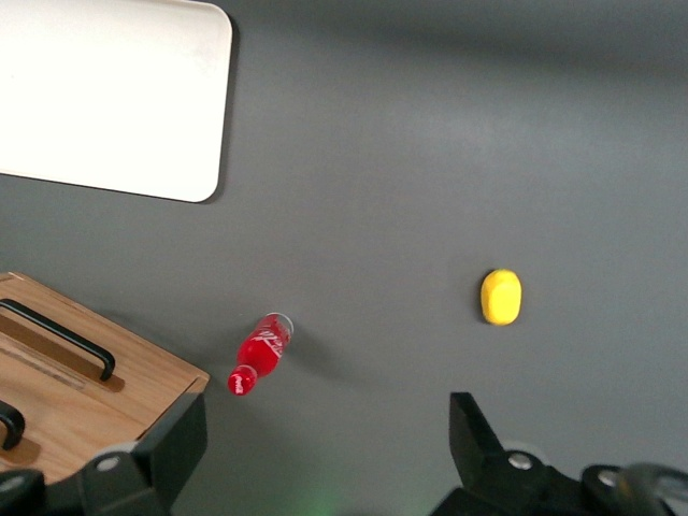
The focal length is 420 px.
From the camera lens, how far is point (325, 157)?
23.09 inches

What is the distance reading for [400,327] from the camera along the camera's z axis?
0.625 m

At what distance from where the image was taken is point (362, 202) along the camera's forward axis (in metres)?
0.596

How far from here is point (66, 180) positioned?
59.9 centimetres

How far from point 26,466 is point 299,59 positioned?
544 millimetres

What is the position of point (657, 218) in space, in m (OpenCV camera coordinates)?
(0.442, -0.057, 0.589)

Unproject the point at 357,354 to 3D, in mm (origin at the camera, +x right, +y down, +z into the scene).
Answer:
(13, 147, 634)

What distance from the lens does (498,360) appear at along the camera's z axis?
629 millimetres

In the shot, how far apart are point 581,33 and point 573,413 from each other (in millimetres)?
553

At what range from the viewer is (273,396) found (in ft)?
2.129

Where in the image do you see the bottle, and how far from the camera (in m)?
[258,353], 0.500 m

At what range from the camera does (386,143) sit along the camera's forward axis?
1.907ft

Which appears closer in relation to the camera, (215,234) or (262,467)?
(215,234)

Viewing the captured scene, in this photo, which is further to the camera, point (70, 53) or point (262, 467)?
point (262, 467)

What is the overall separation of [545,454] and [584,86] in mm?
555

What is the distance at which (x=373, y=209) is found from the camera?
59.7cm

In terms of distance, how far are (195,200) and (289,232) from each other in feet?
0.470

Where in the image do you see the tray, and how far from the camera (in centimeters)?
(106, 98), 57.9 centimeters
